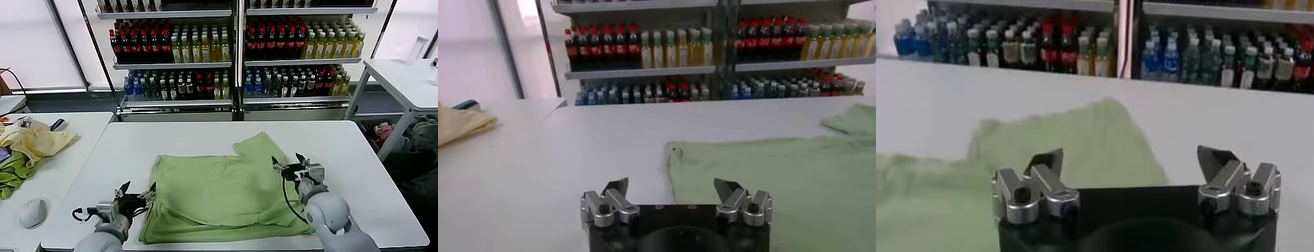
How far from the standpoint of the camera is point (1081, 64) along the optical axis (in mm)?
1351

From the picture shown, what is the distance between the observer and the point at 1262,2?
1.15 metres

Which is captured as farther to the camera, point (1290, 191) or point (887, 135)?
point (887, 135)

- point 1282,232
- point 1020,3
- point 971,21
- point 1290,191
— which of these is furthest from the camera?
point 971,21

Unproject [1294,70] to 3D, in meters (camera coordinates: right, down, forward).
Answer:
(0.738, -0.203, 1.212)

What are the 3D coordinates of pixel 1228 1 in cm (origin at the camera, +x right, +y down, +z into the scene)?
(46.9, -43.7, 116.7)

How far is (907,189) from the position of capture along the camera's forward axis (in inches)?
12.96

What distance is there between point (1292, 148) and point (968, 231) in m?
0.33

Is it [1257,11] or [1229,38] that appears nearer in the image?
[1257,11]

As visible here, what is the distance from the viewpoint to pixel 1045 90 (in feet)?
1.56

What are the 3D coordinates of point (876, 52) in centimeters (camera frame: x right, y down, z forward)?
(-129.8, -44.6, 225.7)

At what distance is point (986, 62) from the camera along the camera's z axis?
56.85 inches

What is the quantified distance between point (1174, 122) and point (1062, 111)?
0.14m

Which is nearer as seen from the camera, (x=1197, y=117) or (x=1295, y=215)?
(x=1295, y=215)

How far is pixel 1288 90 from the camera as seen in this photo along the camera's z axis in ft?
4.12

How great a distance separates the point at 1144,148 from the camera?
0.37 meters

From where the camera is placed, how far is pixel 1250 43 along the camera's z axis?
127.3 cm

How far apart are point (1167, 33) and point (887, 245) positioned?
4.242 ft

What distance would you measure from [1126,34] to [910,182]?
93.8cm

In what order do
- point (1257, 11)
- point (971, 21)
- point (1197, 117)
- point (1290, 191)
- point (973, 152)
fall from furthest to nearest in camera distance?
1. point (971, 21)
2. point (1257, 11)
3. point (1197, 117)
4. point (973, 152)
5. point (1290, 191)

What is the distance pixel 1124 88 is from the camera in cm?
47.8

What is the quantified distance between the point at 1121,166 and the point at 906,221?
0.18 metres

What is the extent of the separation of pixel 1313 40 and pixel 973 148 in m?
1.31
